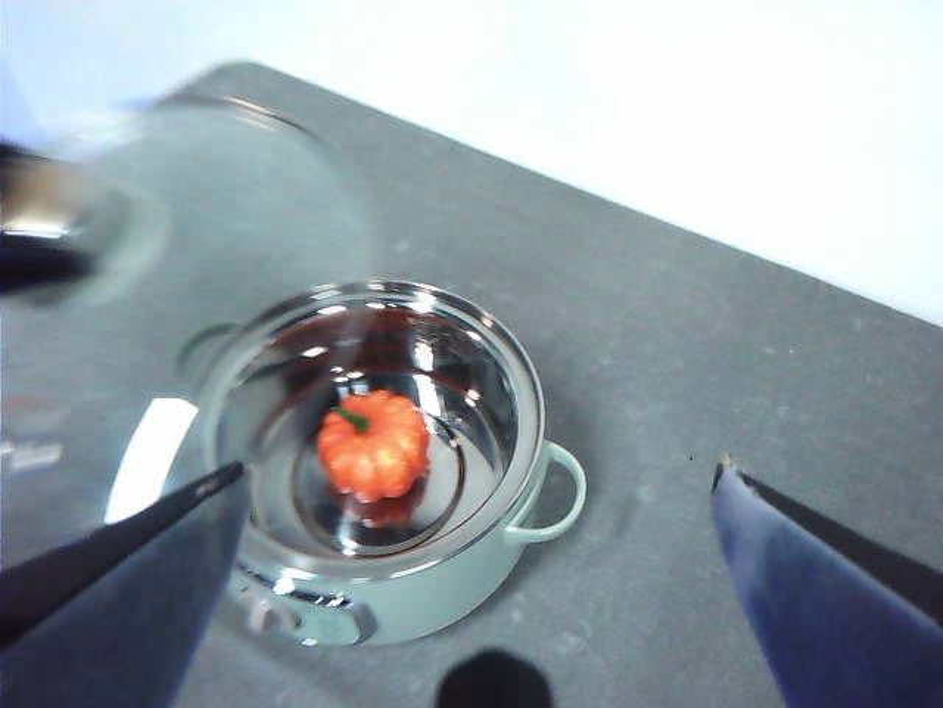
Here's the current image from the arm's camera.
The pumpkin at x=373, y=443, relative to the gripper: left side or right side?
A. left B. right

A

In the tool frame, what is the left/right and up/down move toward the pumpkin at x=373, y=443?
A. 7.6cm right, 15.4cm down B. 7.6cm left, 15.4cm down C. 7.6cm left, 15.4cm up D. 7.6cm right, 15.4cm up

B

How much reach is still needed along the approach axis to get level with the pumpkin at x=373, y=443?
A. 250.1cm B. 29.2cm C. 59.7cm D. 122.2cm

B

